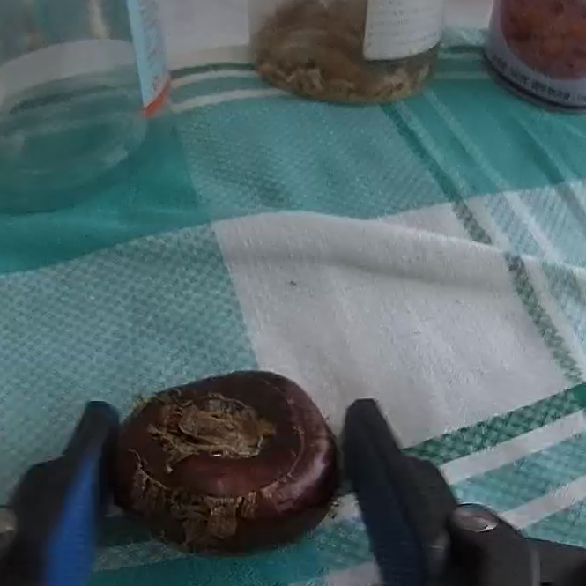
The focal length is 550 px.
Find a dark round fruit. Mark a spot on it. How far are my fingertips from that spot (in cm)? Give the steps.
Where the fingertips would meet: pixel (223, 418), depth ≈ 13.1 cm
Dark round fruit: pixel (224, 463), depth ≈ 9.6 cm
Forward = object depth - fingertip depth = 9.6 - 13.1 = -3.5 cm
Right of the fingertips ≈ 0.0 cm
Down from the fingertips ≈ -0.1 cm
Straight-line distance = √(forward² + right² + down²) = √((-3.5)² + 0.0² + (-0.1)²) = 3.5 cm
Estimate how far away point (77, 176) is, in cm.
16.9
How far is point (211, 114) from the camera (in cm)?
19.5
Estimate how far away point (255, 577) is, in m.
0.103
